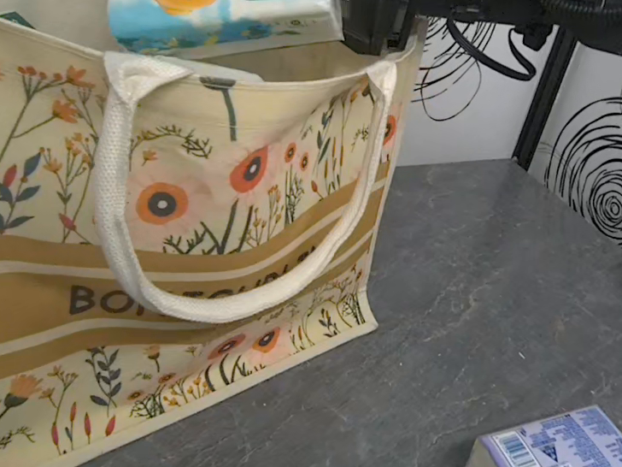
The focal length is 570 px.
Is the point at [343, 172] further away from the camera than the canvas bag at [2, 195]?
yes

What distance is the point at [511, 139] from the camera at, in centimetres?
The point at [511, 139] is at a depth of 103.1 centimetres.

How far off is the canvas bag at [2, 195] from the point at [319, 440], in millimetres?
The distance of the point at [319, 440] from the canvas bag at [2, 195] is about 293 millimetres.

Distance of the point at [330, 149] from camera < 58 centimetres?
yes

